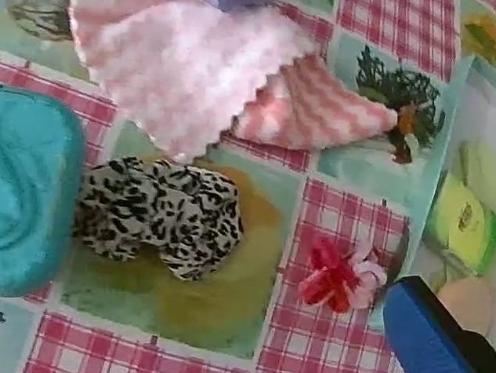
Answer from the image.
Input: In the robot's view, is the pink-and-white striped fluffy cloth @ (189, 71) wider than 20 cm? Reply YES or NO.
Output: NO.
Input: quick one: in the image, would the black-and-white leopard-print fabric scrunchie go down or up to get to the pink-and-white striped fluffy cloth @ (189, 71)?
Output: Up.
